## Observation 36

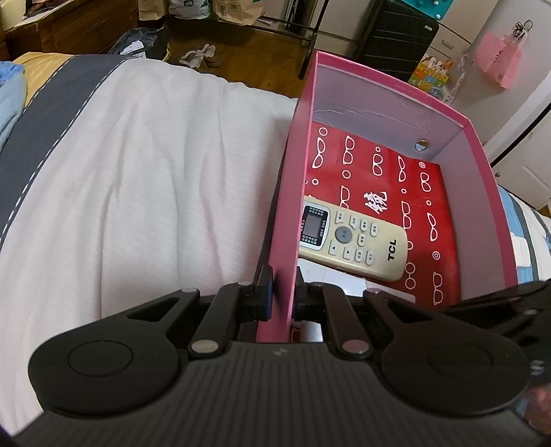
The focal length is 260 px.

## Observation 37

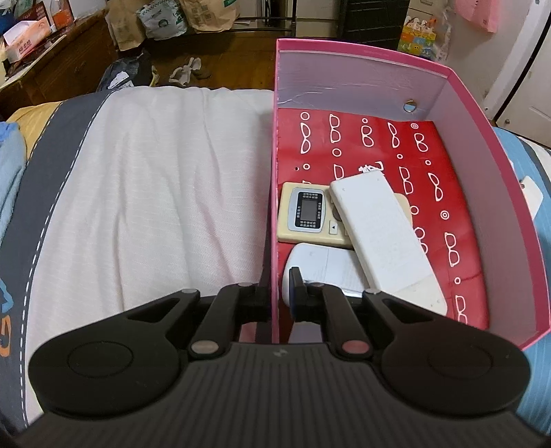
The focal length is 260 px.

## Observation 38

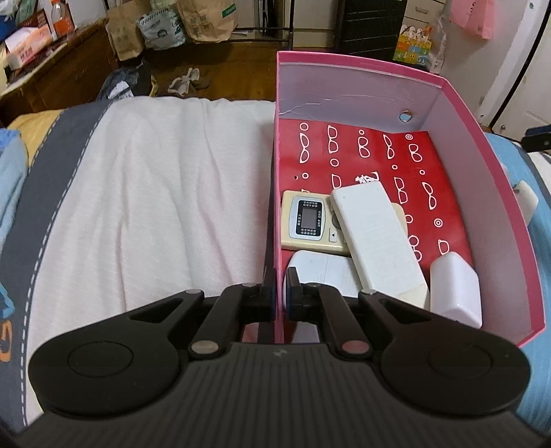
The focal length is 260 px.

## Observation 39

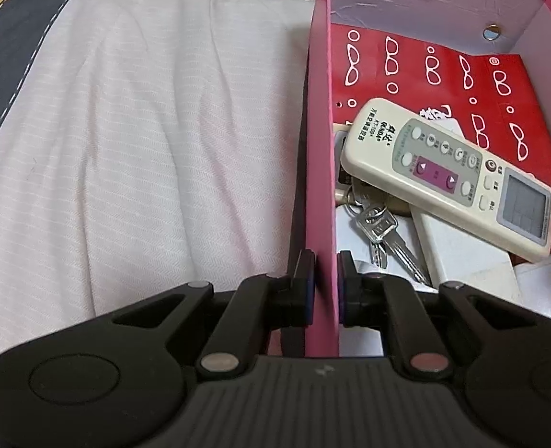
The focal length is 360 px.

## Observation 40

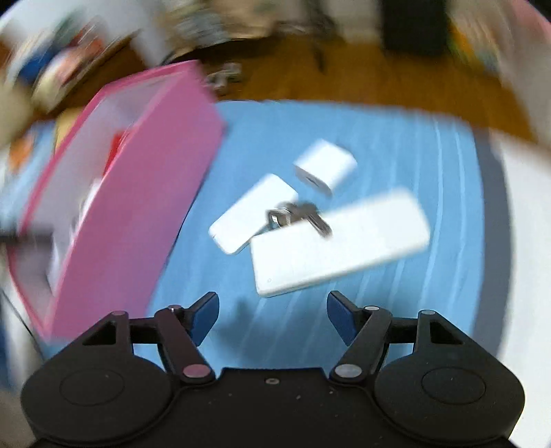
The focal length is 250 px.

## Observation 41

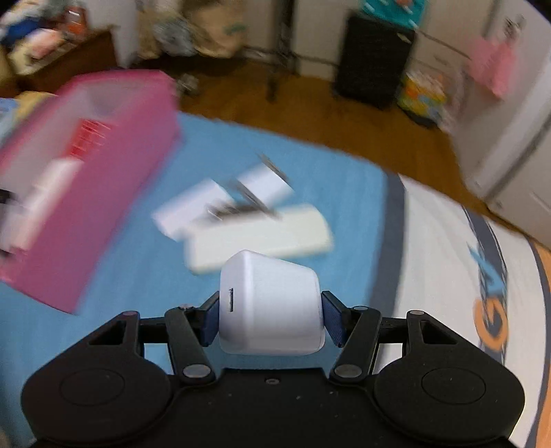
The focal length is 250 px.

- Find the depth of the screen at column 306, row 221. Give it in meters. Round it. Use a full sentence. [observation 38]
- The estimated depth of the screen at column 306, row 221 from the camera is 0.24 meters.
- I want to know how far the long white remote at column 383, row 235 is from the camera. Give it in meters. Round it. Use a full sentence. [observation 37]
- From the lens, the long white remote at column 383, row 235 is about 0.20 meters away.
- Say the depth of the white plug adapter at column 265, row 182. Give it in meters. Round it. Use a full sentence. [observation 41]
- Relative to the camera, the white plug adapter at column 265, row 182 sits at a depth of 0.31 meters.
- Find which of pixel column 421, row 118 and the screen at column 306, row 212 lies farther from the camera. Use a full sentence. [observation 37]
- When pixel column 421, row 118 and the screen at column 306, row 212 are compared by camera distance, the farther is pixel column 421, row 118.
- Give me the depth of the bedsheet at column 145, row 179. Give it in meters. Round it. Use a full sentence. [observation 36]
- In camera coordinates, the bedsheet at column 145, row 179 has a depth of 0.25 meters.
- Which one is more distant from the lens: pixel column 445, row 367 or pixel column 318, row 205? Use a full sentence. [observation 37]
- Ranking pixel column 445, row 367 and pixel column 318, row 205 by depth, the farther comes out as pixel column 318, row 205.
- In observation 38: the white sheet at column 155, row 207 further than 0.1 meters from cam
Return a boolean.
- true
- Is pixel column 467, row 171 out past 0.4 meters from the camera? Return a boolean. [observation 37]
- false
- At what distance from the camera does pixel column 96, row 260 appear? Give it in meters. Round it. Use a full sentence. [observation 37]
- The camera sees pixel column 96, row 260 at a depth of 0.23 meters.
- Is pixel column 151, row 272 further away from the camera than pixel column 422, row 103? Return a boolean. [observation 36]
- false
